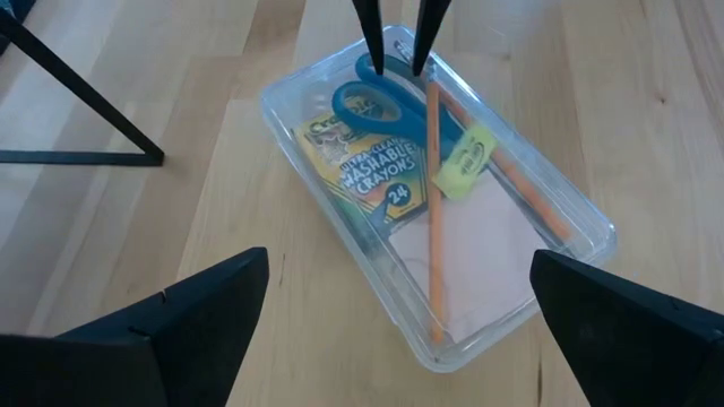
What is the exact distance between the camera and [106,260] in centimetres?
26.1

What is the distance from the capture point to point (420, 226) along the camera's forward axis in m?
0.239

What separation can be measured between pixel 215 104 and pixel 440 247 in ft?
0.729

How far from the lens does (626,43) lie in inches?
12.12

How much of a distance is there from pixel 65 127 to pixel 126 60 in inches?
3.20

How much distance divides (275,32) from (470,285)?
0.927ft

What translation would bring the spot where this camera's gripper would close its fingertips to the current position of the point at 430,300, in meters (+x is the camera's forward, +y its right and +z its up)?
(0.119, 0.031, -0.039)

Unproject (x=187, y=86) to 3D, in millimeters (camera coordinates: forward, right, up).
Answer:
(321, -157, 106)

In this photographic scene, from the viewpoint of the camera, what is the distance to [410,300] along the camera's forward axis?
0.755 feet

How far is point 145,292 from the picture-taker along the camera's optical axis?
250 millimetres

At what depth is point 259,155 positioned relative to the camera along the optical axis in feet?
0.943

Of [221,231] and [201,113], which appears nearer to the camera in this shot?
[221,231]

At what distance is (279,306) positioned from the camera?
0.239 meters

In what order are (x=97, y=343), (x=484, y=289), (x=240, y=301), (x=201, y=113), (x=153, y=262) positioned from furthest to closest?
(x=201, y=113), (x=153, y=262), (x=484, y=289), (x=240, y=301), (x=97, y=343)

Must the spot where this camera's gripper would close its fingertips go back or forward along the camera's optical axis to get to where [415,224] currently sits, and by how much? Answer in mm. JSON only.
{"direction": "forward", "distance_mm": 130}

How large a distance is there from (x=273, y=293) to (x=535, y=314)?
0.169m

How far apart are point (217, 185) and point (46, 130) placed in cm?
17.3

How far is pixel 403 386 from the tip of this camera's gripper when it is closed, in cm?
13.8

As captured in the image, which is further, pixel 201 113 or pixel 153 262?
pixel 201 113

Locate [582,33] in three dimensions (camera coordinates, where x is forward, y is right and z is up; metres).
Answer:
(0.316, 0.189, 0.151)

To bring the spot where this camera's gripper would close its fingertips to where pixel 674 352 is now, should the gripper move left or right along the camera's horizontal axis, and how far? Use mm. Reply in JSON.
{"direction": "right", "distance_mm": 43}

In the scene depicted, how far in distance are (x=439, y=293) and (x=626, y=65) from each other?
0.822ft

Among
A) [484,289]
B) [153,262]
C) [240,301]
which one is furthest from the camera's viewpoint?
[153,262]

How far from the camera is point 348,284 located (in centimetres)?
24.2

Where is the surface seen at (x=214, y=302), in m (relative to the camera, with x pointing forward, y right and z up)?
(0.079, -0.033, -0.021)

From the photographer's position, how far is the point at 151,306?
6.9 centimetres

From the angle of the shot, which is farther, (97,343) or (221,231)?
(221,231)
